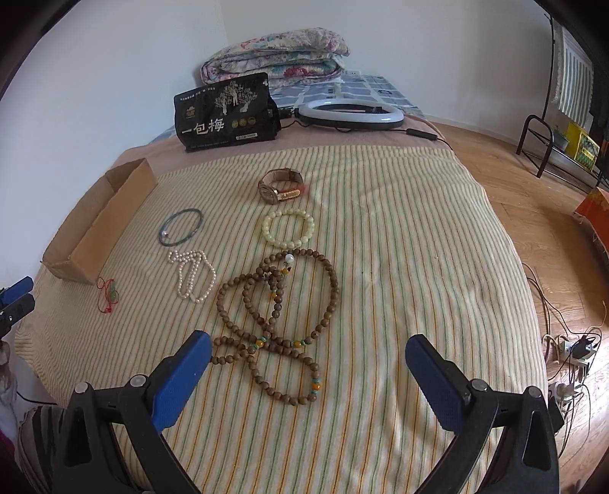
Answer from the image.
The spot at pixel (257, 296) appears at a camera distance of 21.4 cm.
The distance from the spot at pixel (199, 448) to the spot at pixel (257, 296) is 15.1 cm.
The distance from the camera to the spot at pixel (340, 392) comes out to 15.4 cm.
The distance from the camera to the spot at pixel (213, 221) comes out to 28.4 cm.
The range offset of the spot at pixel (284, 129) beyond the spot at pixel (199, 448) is 33.5 cm.
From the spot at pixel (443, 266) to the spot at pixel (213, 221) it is 27.8 cm.
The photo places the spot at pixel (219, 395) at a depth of 15.9 cm.
